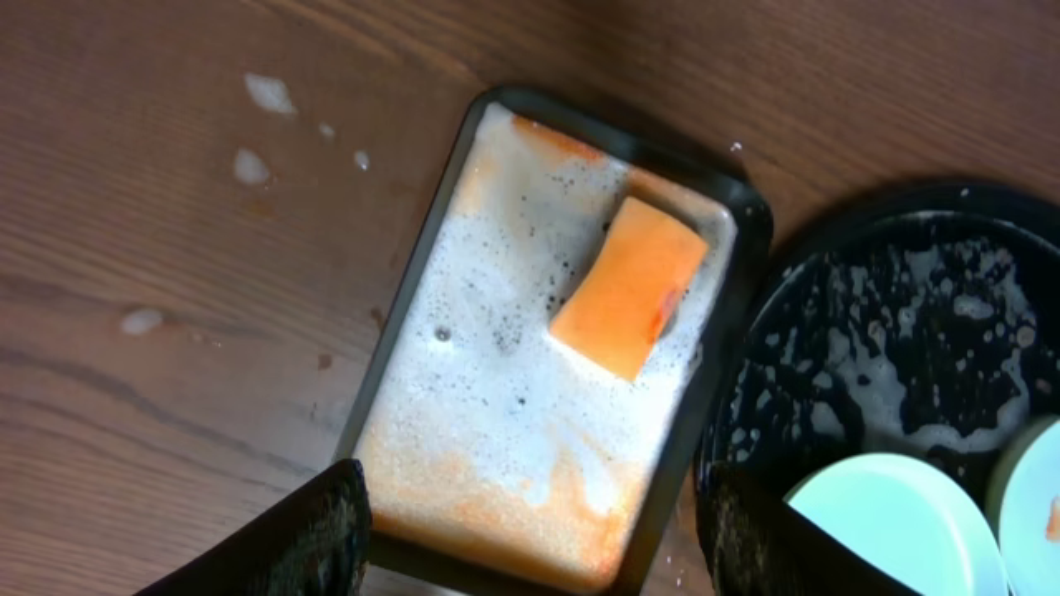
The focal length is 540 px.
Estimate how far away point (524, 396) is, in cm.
32.2
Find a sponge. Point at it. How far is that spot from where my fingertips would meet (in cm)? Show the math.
Where the fingertips would meet: at (527, 489), depth ≈ 9.5 cm
Sponge: at (630, 285), depth ≈ 30.4 cm
Ahead = object depth - fingertip depth = 30.4 - 9.5 = 20.9 cm
Right of the fingertips ≈ 5.6 cm
Down from the fingertips ≈ -4.1 cm
Distance = √(ahead² + right² + down²) = √(20.9² + 5.6² + (-4.1)²) = 22.0 cm
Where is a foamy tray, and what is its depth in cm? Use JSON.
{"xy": [896, 315], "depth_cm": 35.3}
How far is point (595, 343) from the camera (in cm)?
30.3
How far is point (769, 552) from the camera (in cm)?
7.0
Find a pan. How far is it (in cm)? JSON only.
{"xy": [496, 413], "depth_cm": 32.0}
